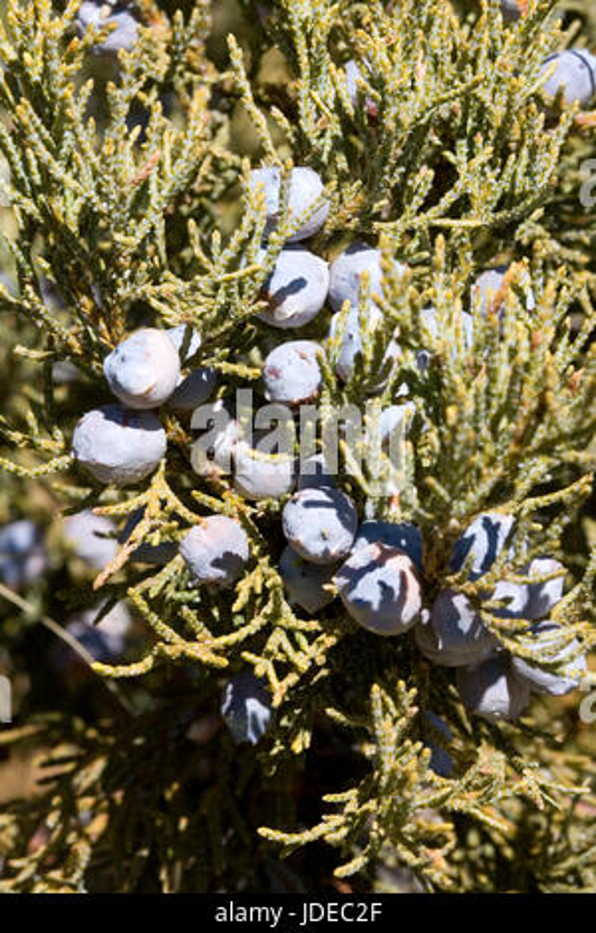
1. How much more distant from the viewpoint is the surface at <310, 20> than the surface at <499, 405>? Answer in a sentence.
From the viewpoint, the surface at <310, 20> is farther than the surface at <499, 405> by approximately 2.2 centimetres.
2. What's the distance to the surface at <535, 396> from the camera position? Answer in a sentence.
The distance between the camera and the surface at <535, 396> comes out to 13.6 centimetres.
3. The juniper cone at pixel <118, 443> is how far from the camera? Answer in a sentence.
The juniper cone at pixel <118, 443> sits 14.9 centimetres from the camera.
